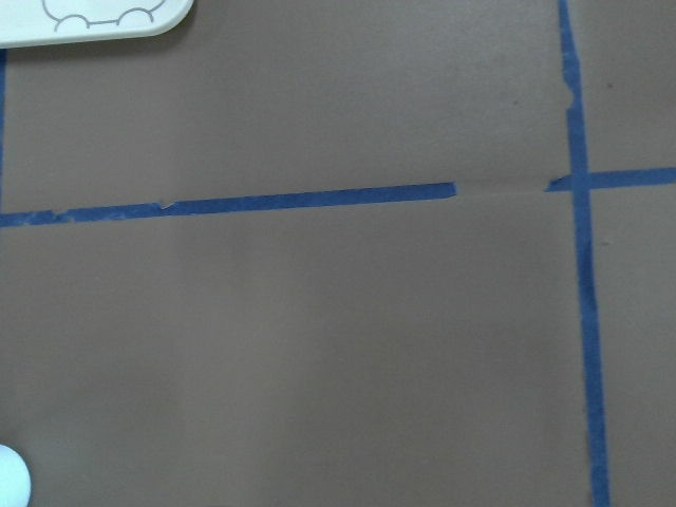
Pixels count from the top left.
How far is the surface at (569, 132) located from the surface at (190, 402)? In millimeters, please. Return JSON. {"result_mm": 290}
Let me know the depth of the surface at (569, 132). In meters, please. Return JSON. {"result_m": 0.294}
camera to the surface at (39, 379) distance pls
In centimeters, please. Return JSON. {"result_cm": 33.3}
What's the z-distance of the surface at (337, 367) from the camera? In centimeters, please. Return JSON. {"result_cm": 30.3}
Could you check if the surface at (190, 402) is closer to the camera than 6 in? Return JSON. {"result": false}
